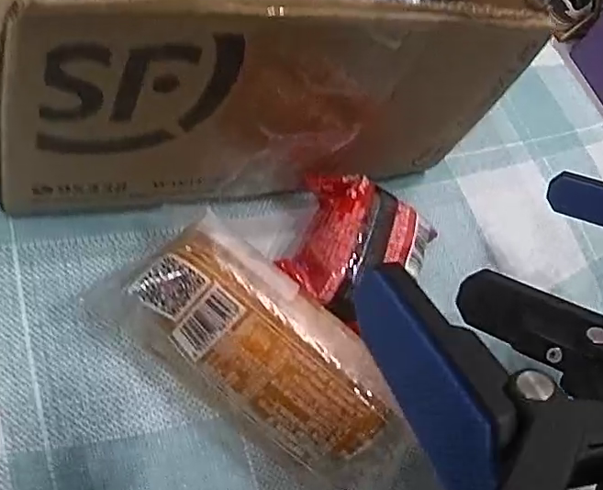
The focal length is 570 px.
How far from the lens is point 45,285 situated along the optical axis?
0.730 ft

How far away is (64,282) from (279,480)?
0.422ft

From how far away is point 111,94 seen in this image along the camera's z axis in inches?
6.57

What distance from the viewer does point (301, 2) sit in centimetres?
16.6

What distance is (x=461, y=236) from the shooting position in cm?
34.7

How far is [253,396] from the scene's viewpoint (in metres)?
0.214

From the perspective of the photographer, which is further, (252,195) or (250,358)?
(252,195)

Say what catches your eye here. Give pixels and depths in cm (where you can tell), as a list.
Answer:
- red packet (360, 231): 25.8 cm
- clear-wrapped orange snack pack (259, 350)
- cardboard box (185, 94): 18.1 cm

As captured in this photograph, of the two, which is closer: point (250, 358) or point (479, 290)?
point (250, 358)

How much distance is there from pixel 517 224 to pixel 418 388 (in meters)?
0.309

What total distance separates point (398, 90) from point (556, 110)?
316mm

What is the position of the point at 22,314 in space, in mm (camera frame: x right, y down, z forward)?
(-111, 33, 213)

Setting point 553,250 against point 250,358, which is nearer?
point 250,358

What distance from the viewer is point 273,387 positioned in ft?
0.696

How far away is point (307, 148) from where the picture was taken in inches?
9.91

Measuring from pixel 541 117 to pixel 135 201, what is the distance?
36.7cm

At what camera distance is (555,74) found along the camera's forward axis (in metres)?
0.511

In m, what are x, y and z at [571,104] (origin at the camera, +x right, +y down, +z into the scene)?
(0.272, -0.113, 0.498)
